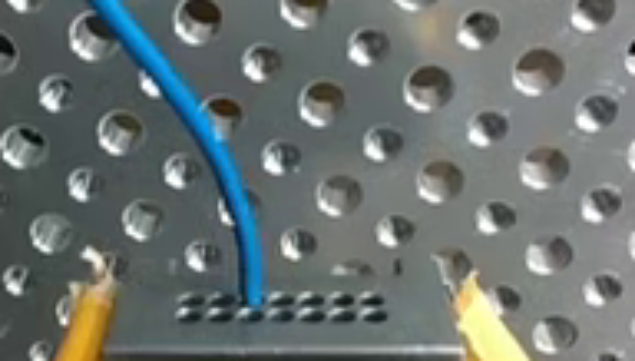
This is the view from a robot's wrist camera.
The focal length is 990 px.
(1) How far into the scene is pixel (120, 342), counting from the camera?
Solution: 4.7 inches
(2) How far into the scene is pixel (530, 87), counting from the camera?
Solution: 7.5 inches
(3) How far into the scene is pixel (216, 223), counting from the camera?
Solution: 8.0 inches
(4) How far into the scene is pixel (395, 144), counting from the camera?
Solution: 7.8 inches
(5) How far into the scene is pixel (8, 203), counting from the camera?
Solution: 7.9 inches
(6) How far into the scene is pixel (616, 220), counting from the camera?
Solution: 8.0 inches
